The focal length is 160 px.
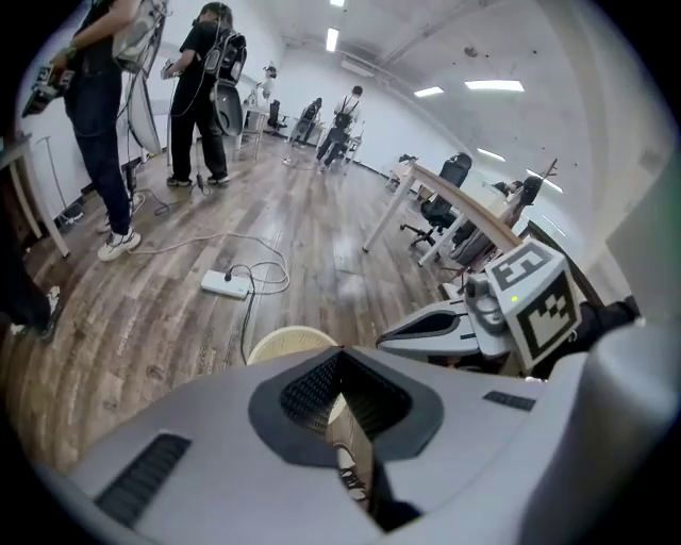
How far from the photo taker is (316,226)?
1.30 metres

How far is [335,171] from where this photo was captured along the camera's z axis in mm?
2986

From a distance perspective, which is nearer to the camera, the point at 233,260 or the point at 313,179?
the point at 233,260

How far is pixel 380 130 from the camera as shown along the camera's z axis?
404.0 centimetres

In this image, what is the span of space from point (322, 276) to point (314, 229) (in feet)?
1.59

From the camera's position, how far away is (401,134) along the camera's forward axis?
4065mm

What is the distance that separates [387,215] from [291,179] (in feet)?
4.78

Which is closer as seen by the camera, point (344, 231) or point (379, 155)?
point (344, 231)

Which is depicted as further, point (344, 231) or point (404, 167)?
point (404, 167)

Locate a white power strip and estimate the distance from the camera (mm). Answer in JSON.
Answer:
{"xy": [223, 284], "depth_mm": 643}

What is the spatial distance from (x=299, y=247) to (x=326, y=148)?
9.031 ft

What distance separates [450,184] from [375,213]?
1.54 meters

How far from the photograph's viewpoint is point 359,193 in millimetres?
2484

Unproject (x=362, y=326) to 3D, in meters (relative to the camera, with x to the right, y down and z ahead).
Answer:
(0.127, 0.309, 0.820)

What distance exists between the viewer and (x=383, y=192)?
3.34 metres

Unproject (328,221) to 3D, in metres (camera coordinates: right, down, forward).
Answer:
(-0.096, -0.433, 1.432)

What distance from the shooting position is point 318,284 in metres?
0.90

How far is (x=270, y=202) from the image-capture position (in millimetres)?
1294
